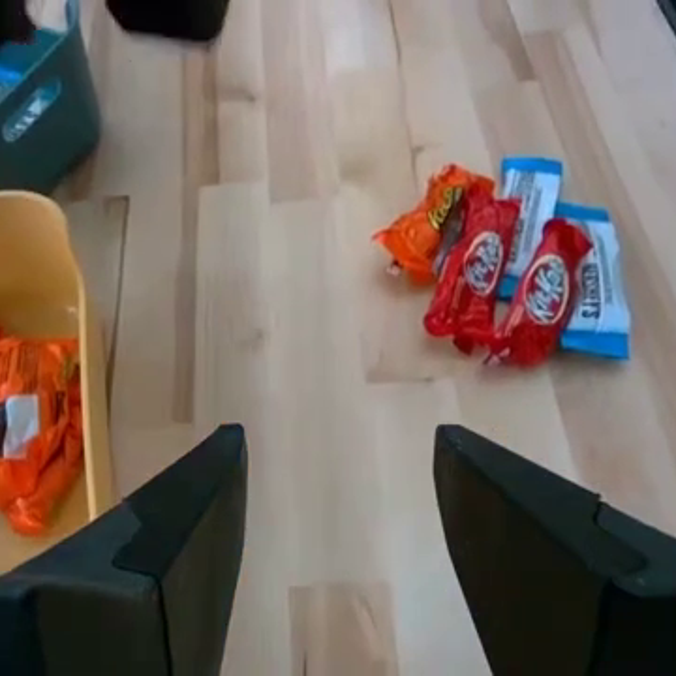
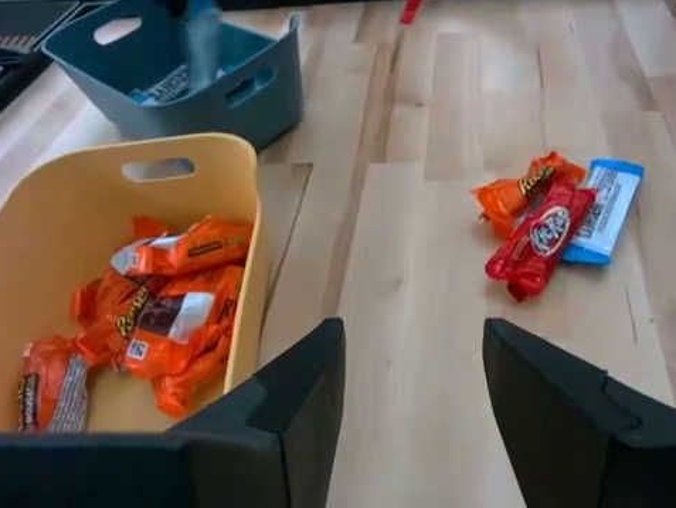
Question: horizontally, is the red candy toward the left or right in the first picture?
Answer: right

